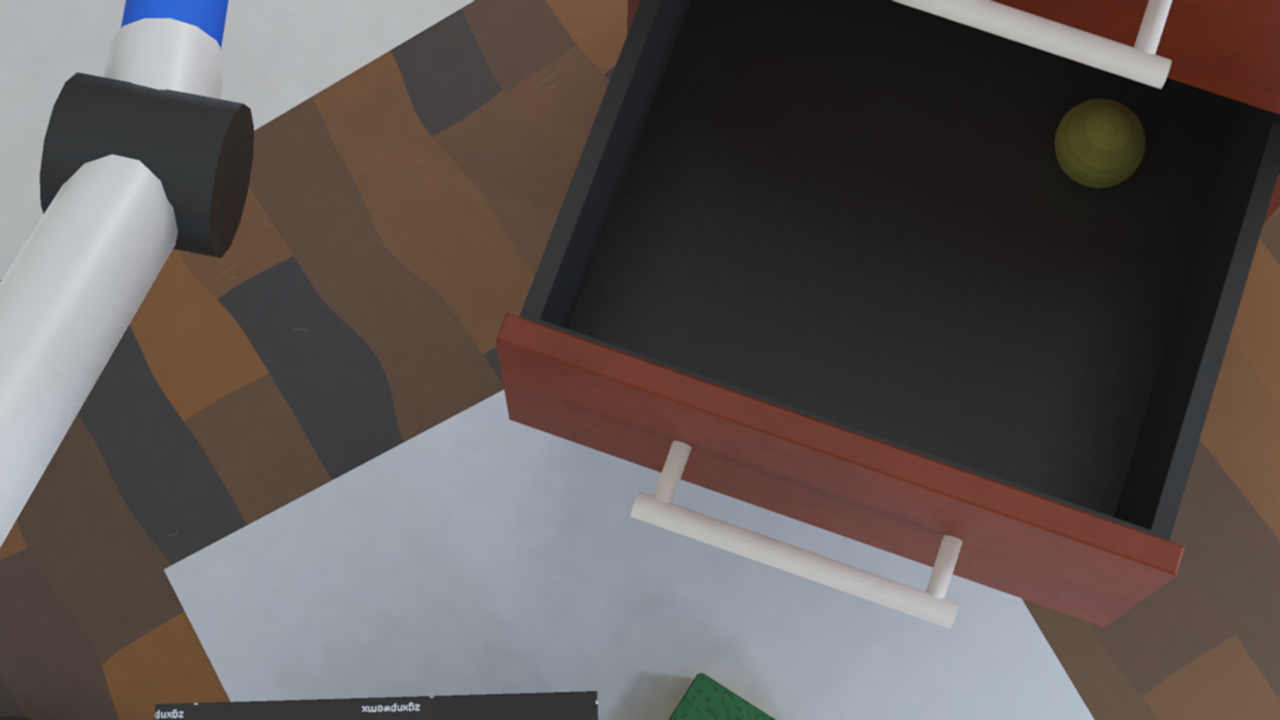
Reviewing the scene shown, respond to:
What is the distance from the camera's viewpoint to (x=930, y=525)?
924 mm

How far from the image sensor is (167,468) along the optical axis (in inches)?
51.56

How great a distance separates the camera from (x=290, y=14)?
6.804ft

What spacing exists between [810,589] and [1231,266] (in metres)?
0.433

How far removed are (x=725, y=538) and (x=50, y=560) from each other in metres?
0.522

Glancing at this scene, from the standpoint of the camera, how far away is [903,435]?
3.313ft

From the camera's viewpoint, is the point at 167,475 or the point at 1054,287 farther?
the point at 167,475

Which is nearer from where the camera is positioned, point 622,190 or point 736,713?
point 622,190

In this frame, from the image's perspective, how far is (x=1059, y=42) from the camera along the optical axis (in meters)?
0.830

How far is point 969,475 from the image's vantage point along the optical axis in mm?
873

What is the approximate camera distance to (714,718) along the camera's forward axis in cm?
124.9

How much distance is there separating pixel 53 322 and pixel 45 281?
0.023 meters

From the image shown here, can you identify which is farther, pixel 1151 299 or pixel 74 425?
pixel 74 425

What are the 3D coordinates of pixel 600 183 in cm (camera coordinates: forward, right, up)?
(95.8, -1.7, 7.4)

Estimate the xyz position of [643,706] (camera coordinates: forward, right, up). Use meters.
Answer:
(1.277, 0.002, -0.193)

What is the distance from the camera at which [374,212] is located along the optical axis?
4.435ft

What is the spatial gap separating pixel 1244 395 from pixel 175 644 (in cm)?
62.9

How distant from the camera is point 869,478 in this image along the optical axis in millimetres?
887

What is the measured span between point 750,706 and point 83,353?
0.433m

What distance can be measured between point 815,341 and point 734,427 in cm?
14.6

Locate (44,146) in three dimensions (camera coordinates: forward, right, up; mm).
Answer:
(1075, -280, 100)
